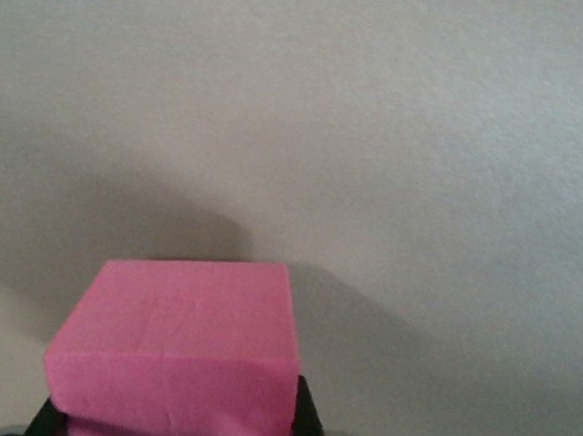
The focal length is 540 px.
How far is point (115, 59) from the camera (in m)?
0.184
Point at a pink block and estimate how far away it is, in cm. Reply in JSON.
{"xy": [172, 361], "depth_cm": 12.7}
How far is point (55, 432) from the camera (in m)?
0.127
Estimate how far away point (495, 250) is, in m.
0.191
